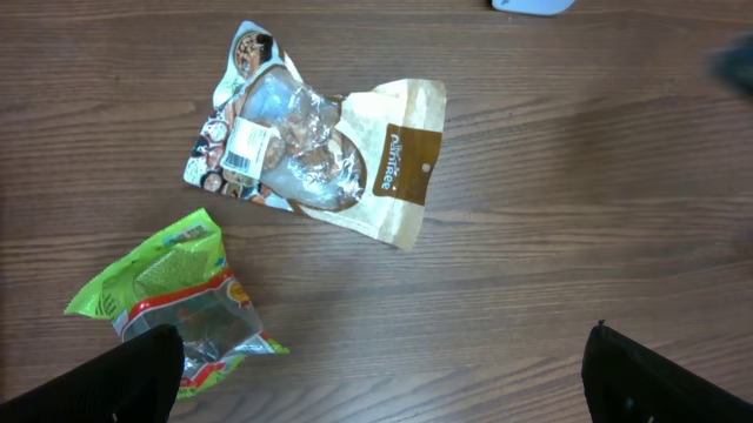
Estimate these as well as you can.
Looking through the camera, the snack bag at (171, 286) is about 308 mm away.
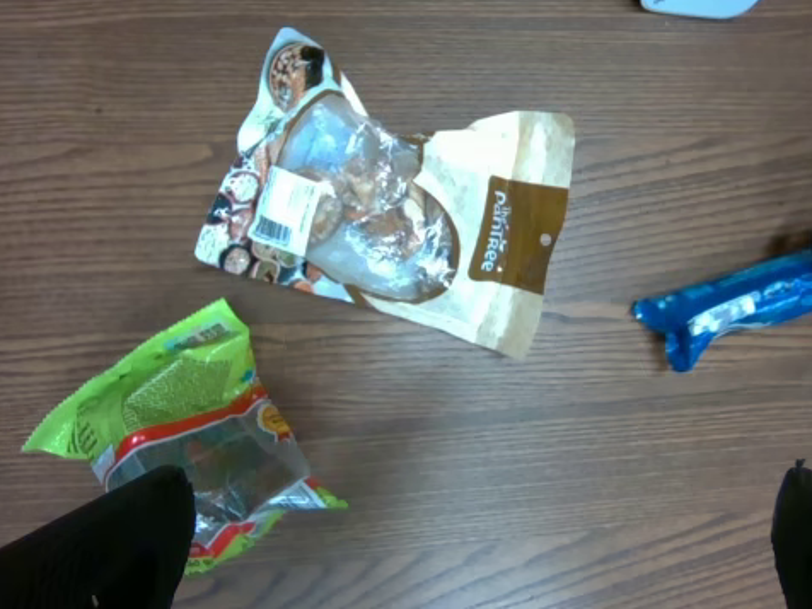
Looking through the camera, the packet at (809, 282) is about 387 mm away.
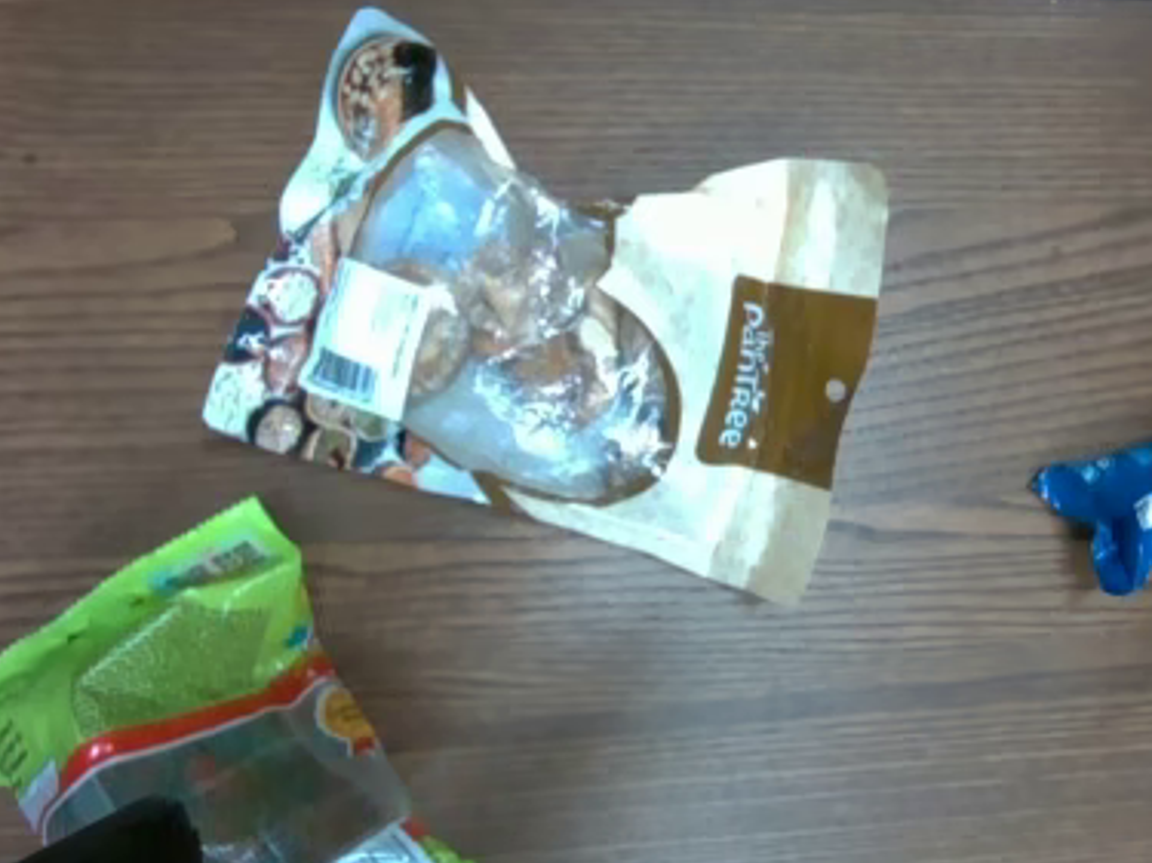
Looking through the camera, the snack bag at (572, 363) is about 355 mm away.
